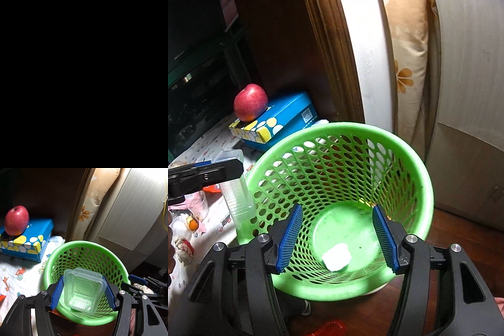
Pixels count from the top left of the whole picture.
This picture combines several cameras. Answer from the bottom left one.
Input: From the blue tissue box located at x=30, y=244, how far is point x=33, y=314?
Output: Roughly 18.2 centimeters.
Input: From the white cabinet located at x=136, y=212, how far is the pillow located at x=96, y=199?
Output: Roughly 28.7 centimeters.
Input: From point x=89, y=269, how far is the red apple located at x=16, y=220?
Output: Roughly 35.0 centimeters.
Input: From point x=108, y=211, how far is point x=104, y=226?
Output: Roughly 11.3 centimeters.
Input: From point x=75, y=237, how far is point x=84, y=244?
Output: Roughly 47.9 centimeters.
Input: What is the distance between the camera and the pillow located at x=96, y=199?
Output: The depth is 47.9 centimeters.
